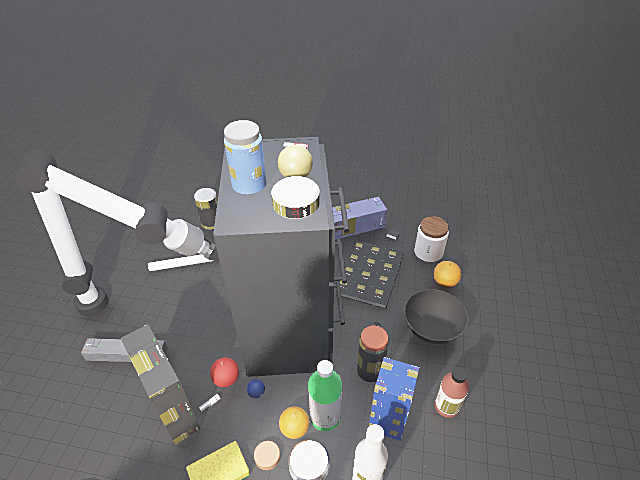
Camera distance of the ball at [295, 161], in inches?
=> 34.0
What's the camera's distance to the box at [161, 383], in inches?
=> 35.2
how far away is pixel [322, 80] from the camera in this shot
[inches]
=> 87.2
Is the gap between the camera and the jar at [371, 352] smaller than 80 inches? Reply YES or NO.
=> YES
